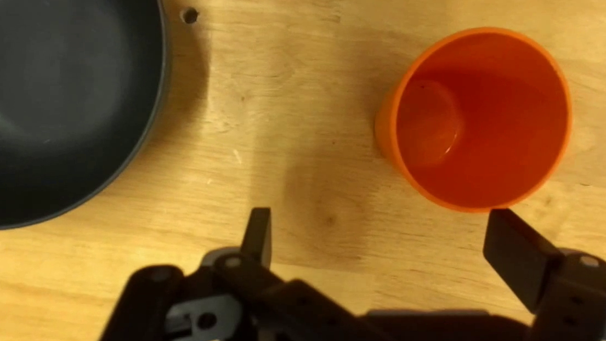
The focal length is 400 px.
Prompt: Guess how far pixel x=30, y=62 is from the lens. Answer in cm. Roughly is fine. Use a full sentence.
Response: Pixel x=30, y=62 appears at a camera distance of 25 centimetres.

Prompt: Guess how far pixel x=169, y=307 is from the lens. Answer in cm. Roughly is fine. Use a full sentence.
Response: Pixel x=169, y=307 appears at a camera distance of 10 centimetres.

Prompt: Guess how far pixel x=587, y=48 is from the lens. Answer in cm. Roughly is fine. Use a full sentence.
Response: Pixel x=587, y=48 appears at a camera distance of 26 centimetres.

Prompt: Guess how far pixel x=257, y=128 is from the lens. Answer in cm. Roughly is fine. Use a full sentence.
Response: Pixel x=257, y=128 appears at a camera distance of 26 centimetres.

